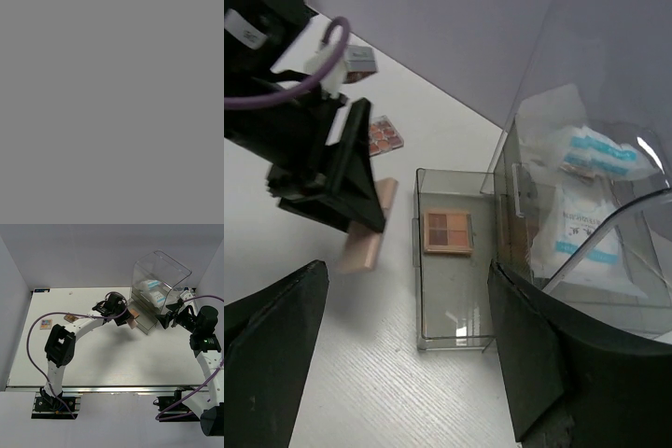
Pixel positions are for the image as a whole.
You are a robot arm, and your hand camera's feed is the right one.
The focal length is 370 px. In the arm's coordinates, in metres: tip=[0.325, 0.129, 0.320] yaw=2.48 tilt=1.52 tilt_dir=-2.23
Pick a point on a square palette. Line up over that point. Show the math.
Square palette: pixel (448, 232)
Spot straight below the gripper: (381, 408)
Error right in the image ≈ 0.076 m
Error up in the image ≈ 0.228 m
Image right, in the arm's axes = (cos(yaw), sin(yaw)) = (cos(2.48), sin(2.48)) = (-0.789, 0.614)
Image up, in the arm's axes = (-sin(yaw), cos(yaw)) = (-0.614, -0.789)
Move = error right * image right + error up * image up = 0.076 * (-0.789, 0.614) + 0.228 * (-0.614, -0.789) = (-0.200, -0.133) m
Target = tip + move = (0.325, 0.129) + (-0.200, -0.133) = (0.125, -0.004) m
Distance to move = sqrt((-0.200)^2 + (-0.133)^2) = 0.240 m
Lined up already (within 0.02 m)? 0.240 >= 0.02, so no
